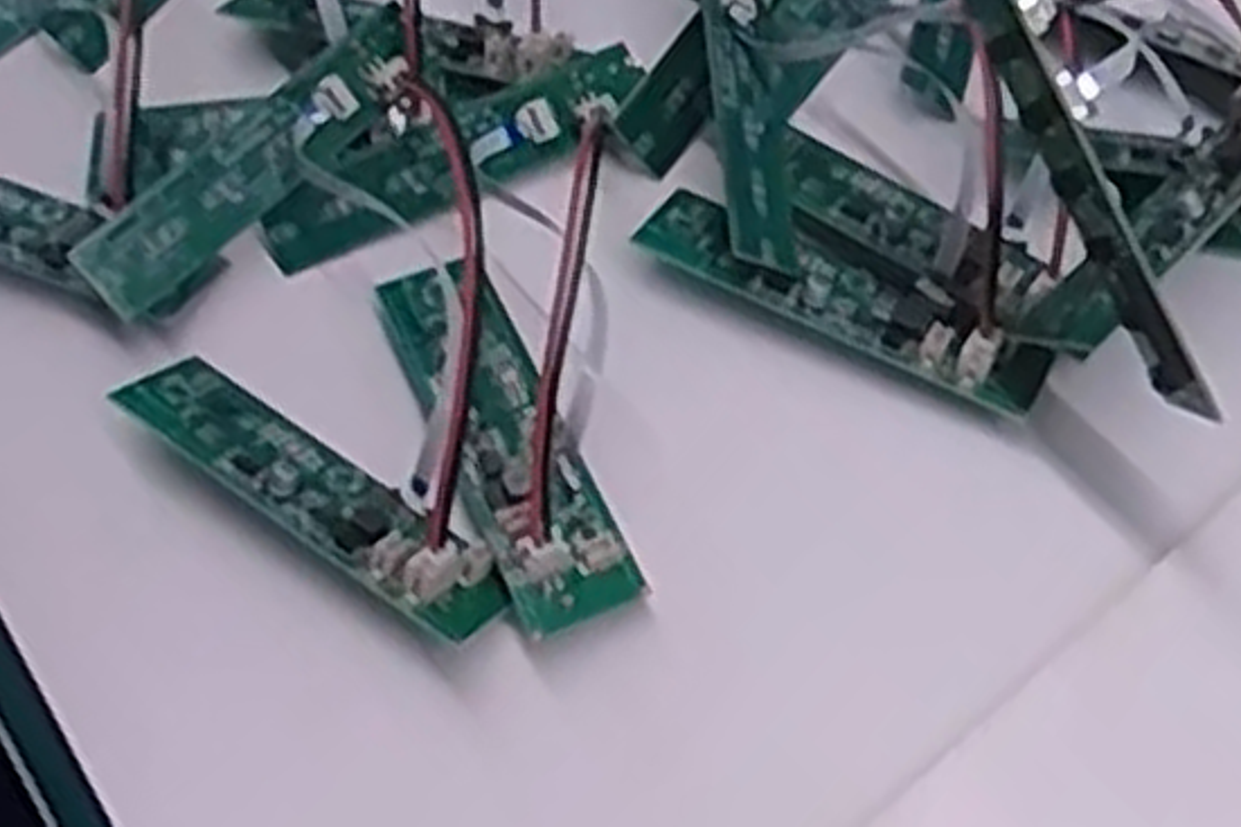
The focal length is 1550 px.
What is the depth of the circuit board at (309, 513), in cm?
27.7
